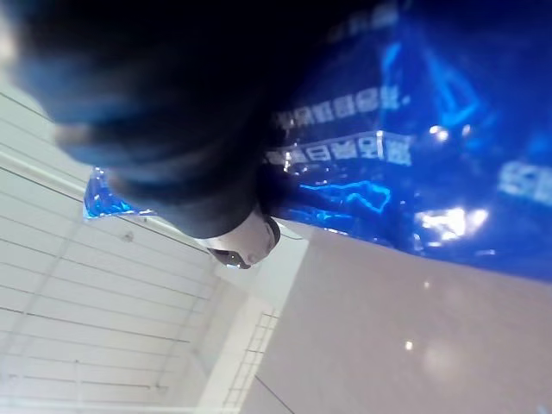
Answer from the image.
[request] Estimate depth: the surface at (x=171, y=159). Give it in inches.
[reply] 2.5
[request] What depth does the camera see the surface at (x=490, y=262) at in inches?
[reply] 2.3
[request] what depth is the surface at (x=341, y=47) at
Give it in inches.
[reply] 2.1
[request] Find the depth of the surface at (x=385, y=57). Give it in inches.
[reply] 2.0
